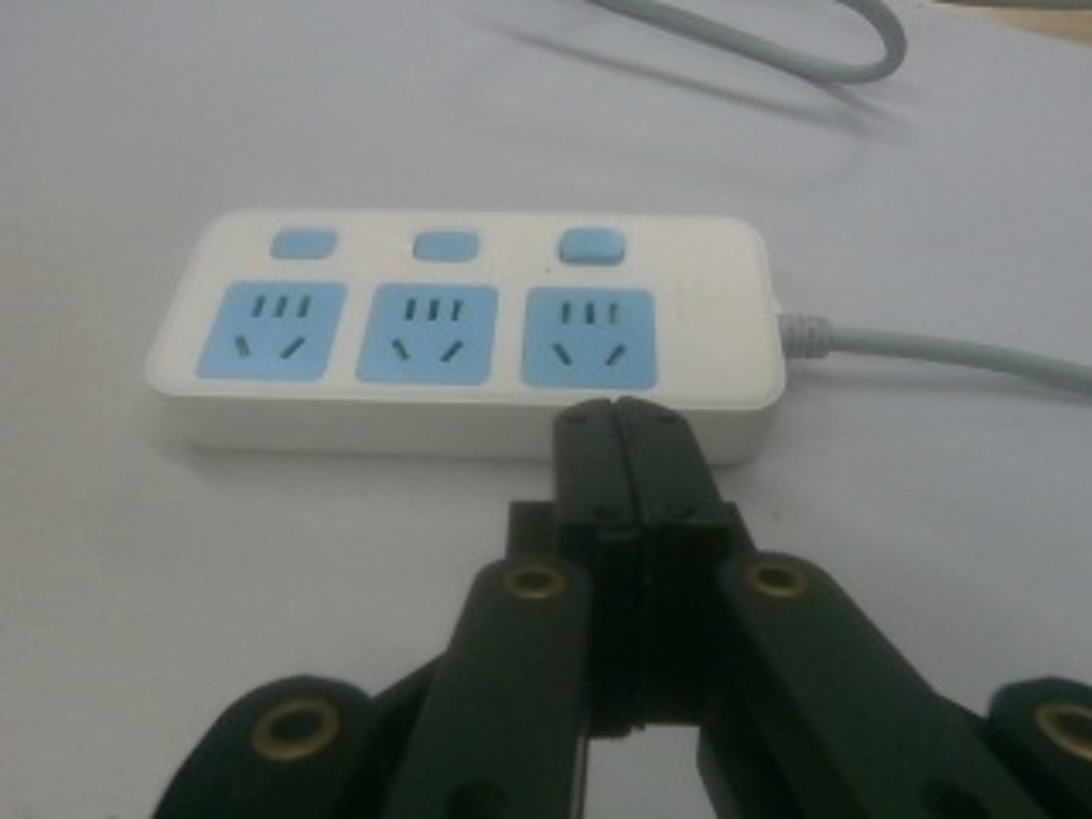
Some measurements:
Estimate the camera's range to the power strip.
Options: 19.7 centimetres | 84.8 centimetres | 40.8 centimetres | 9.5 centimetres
19.7 centimetres
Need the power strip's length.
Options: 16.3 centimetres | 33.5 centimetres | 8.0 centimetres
16.3 centimetres
